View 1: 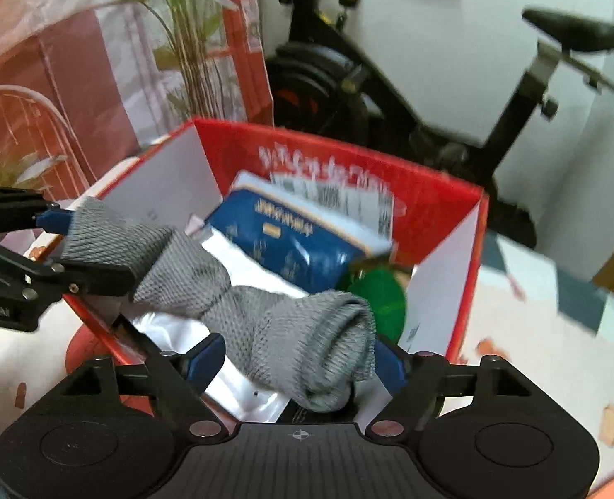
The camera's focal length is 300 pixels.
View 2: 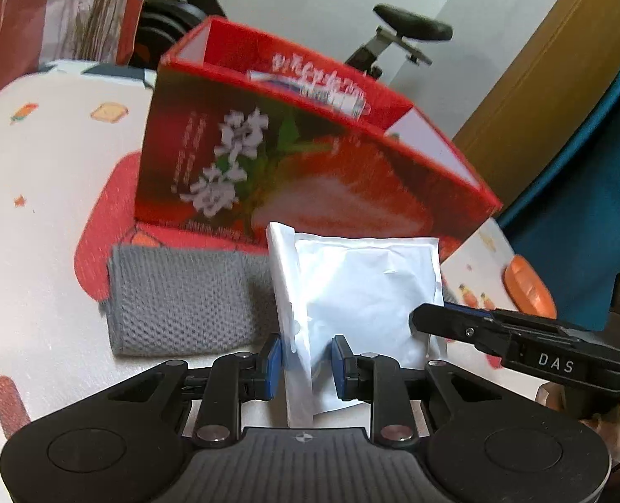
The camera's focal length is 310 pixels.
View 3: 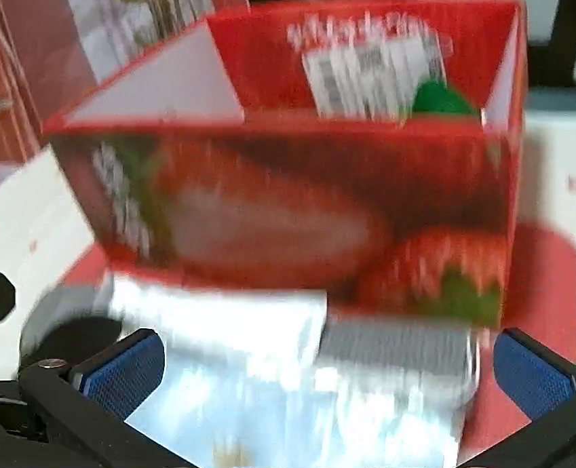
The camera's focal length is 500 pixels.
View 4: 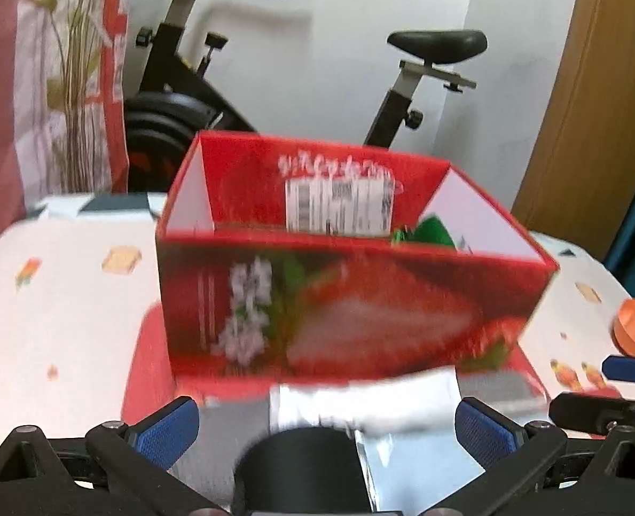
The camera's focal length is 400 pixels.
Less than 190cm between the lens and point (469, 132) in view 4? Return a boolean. True
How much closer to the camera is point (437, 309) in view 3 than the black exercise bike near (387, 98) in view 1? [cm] 44.5cm
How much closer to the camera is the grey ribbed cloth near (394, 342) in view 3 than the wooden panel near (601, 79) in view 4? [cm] 35.5cm
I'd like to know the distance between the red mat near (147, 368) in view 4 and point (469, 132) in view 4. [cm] Approximately 106.0cm
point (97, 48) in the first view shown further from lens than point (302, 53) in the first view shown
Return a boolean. False
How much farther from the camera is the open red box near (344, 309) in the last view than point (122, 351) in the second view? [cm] 13.8cm
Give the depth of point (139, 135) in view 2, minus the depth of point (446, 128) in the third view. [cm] 7.8cm
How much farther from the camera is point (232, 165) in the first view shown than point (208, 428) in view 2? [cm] 27.3cm
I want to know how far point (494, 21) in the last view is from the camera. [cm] Approximately 91.2cm
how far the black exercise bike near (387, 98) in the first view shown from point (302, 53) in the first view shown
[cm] Approximately 26.0cm
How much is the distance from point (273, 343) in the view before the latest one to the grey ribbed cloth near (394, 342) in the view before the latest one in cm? Approximately 6.1cm
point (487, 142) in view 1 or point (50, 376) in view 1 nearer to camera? Point (50, 376) in view 1
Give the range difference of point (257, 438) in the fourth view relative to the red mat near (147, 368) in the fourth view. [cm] Approximately -6.6cm
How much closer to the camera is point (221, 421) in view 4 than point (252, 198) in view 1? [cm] 3.9cm
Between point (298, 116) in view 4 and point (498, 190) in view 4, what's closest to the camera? Point (498, 190) in view 4
